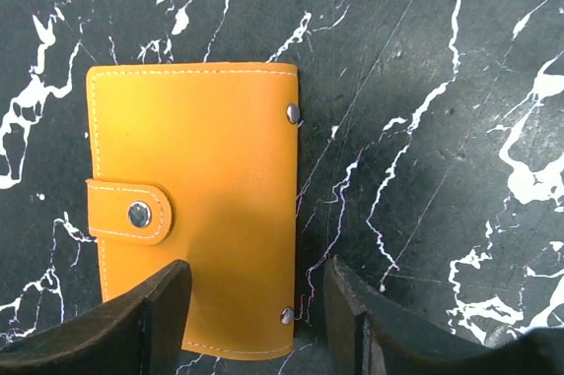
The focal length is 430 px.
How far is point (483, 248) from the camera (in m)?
0.143
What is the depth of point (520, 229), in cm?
13.8
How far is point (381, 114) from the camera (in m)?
0.143
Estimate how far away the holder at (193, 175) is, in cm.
15.5
